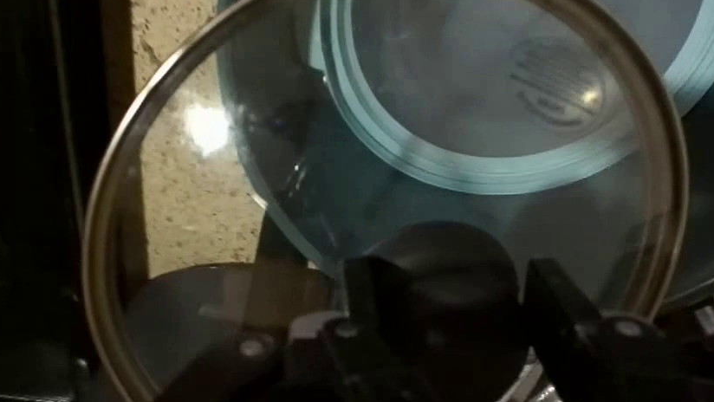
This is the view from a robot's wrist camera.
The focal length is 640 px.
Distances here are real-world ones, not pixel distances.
Based on this photo, what's the distance between the point at (496, 288) and the point at (65, 324)? No need to be exact. Answer in a sentence.
=> The direct distance between the point at (496, 288) and the point at (65, 324) works out to 39 cm.
Depth reading at the point at (100, 24)? No need to be exact. Answer in a sentence.
=> The depth of the point at (100, 24) is 38 cm.
What's the distance from my viewpoint to the point at (496, 288)? No need to be exact. Answer in a sentence.
=> From where the picture was taken, the point at (496, 288) is about 17 cm away.
Which lies at the greater depth: the point at (65, 324) or the point at (711, 230)? Answer in a sentence.
=> Given the point at (65, 324) and the point at (711, 230), the farther one from the lens is the point at (65, 324).
